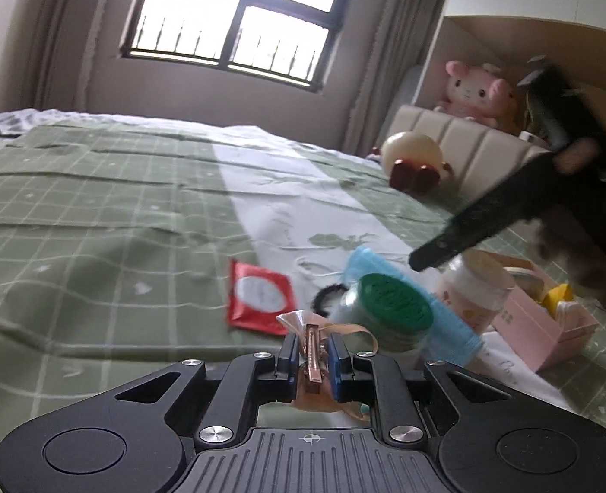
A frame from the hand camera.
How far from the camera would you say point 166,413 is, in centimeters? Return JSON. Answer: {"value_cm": 6.2}
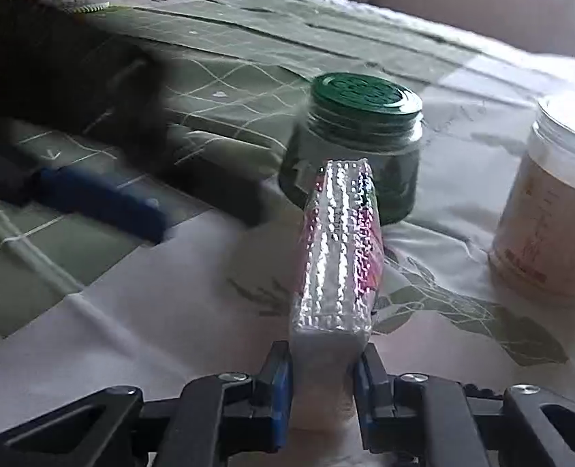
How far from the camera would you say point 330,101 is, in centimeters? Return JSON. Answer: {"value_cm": 26.4}
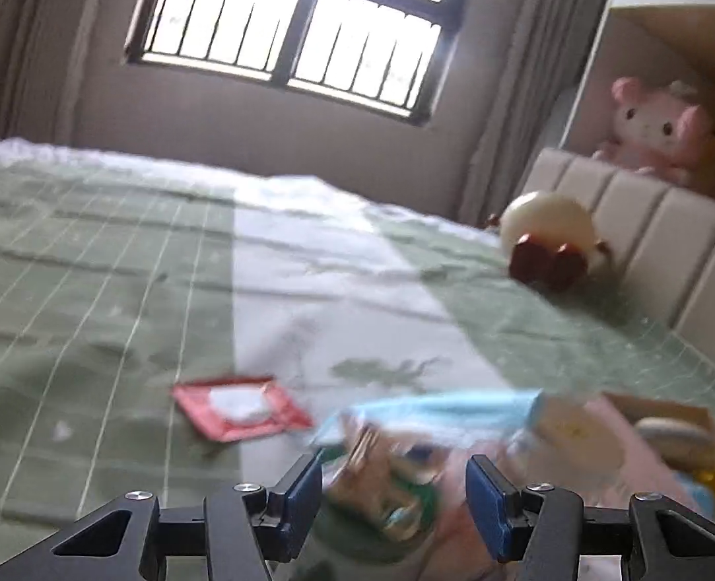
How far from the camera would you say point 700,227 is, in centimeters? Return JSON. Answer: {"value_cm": 81.4}
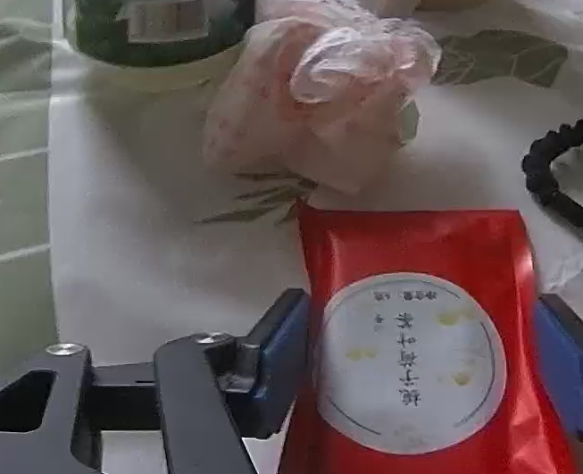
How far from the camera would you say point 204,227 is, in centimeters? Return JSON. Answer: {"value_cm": 19.2}
